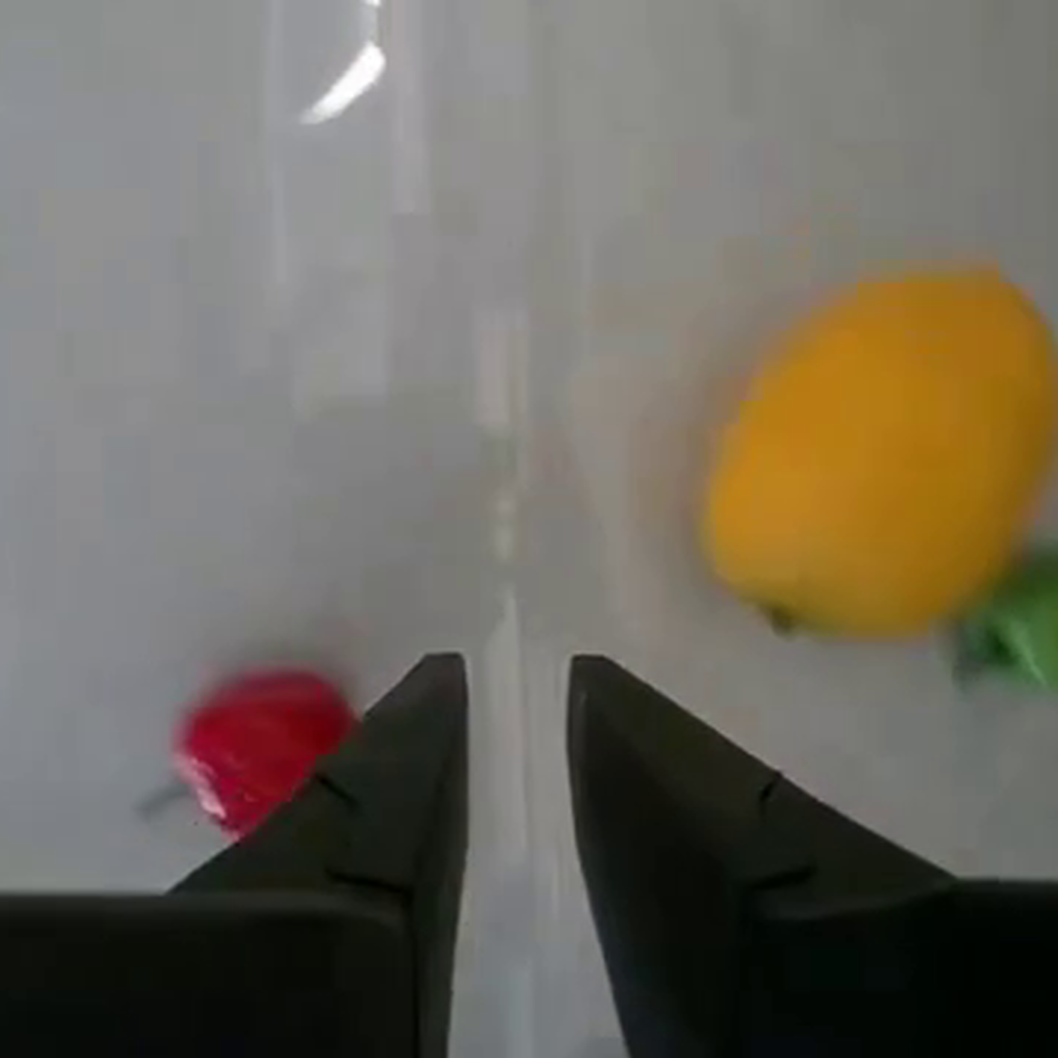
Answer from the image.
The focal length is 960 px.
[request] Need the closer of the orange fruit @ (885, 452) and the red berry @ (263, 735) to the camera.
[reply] The orange fruit
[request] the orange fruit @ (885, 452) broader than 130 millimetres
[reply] No
